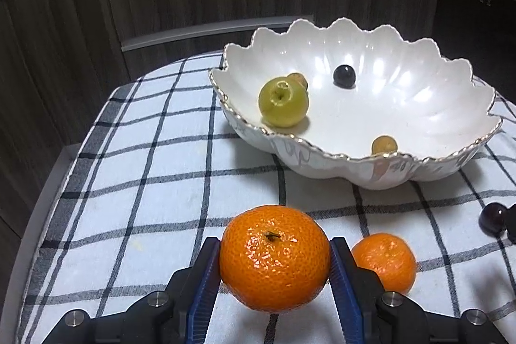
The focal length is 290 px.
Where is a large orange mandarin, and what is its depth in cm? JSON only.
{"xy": [273, 248], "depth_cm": 10.2}
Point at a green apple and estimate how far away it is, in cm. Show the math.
Location: (284, 99)
Edges: (283, 76), (283, 127)
Size in pixels = 127 - 76 = 51 px
True size ≈ 4.8 cm
Depth = focal length × true size / size in pixels = 290 × 4.8 / 51 = 27.3 cm
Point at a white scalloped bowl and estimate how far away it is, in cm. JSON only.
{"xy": [418, 96], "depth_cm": 31.6}
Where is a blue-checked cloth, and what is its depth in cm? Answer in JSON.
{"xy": [160, 174], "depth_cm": 25.5}
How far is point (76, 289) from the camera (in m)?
0.170
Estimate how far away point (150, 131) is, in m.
0.300
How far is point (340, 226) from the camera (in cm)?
21.2
